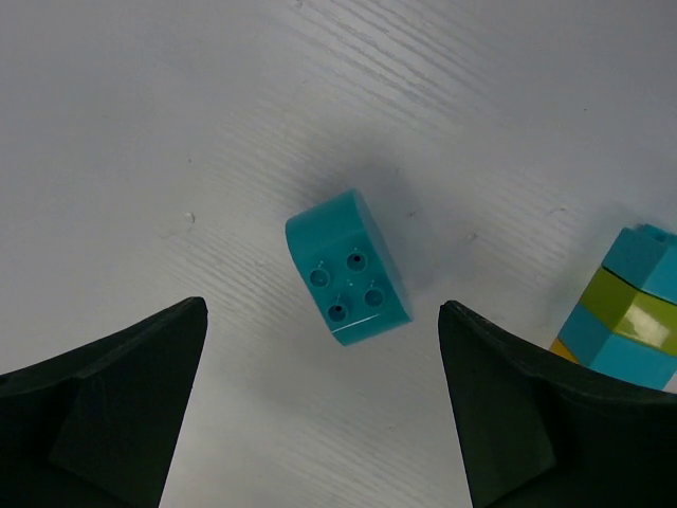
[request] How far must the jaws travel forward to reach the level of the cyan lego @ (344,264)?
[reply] Around 1.8 centimetres forward.
